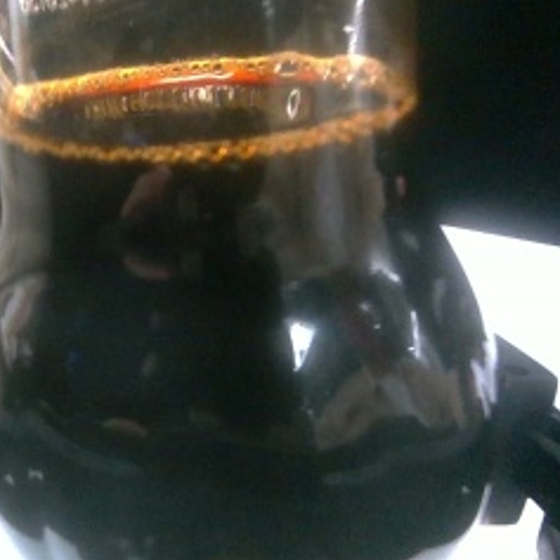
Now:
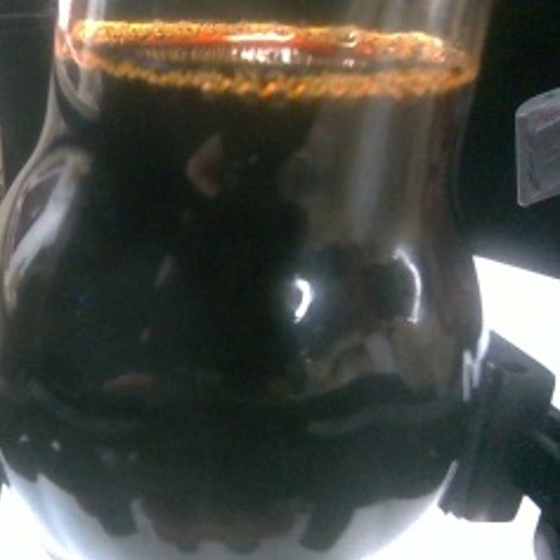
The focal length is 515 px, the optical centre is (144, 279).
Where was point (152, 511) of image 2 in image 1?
out of view
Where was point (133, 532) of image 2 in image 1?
out of view
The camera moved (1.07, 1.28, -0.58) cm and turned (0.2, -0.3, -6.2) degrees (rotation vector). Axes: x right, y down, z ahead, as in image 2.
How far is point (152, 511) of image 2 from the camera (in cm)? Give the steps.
Match in image 1: out of view, so can't triangulate
Estimated depth ≈ 6.5 cm
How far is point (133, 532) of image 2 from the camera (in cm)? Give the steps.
Match in image 1: out of view, so can't triangulate
Estimated depth ≈ 6.7 cm
